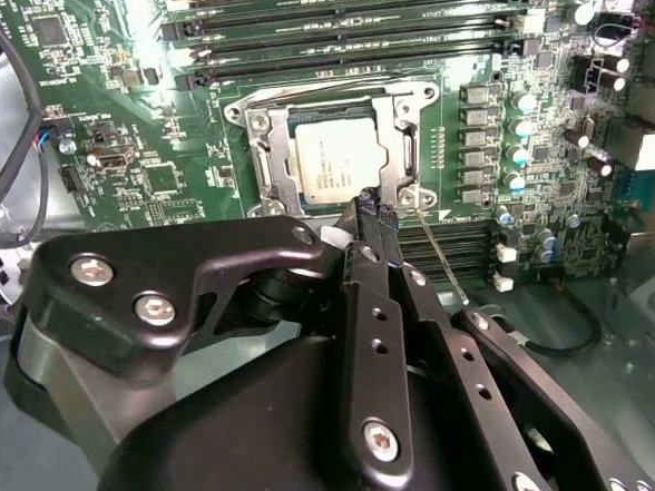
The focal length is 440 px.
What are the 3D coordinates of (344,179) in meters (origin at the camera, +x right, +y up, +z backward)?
(0.009, 0.033, -0.224)

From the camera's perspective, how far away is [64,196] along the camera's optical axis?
0.253 meters

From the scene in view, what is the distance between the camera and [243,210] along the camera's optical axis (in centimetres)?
24.2

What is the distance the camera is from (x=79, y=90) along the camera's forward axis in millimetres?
210

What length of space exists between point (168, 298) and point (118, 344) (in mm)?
11

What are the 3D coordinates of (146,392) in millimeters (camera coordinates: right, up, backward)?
(-28, -23, -68)

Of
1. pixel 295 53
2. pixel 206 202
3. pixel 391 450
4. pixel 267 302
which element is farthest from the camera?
pixel 206 202

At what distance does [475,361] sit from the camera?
0.309 ft

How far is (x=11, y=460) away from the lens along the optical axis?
201 millimetres

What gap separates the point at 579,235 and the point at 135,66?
25.0cm

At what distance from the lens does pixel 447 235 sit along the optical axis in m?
0.247

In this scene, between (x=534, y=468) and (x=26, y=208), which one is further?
(x=26, y=208)

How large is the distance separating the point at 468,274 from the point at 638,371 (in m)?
0.095

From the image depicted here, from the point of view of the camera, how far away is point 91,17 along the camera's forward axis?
0.194 meters

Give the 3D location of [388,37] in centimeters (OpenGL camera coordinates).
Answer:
(2.7, 9.3, -19.6)

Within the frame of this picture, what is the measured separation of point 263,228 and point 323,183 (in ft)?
0.395

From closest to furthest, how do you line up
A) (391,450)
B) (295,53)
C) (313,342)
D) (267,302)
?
(391,450), (313,342), (267,302), (295,53)

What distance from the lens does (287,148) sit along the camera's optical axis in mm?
216

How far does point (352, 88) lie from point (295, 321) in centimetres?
13.4

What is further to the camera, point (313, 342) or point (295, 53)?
point (295, 53)

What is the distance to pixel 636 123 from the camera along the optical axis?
0.202m

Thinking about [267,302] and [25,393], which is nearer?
[25,393]

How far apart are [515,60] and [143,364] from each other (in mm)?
206
